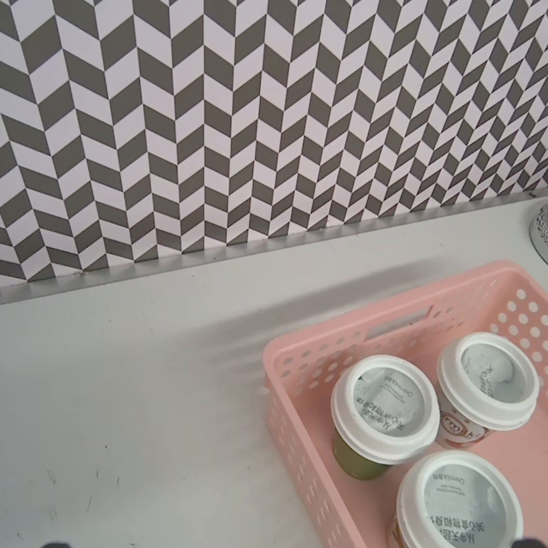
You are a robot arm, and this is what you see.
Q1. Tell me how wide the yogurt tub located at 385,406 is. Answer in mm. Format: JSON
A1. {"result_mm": 69}

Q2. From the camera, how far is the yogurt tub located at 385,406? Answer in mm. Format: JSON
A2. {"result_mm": 311}

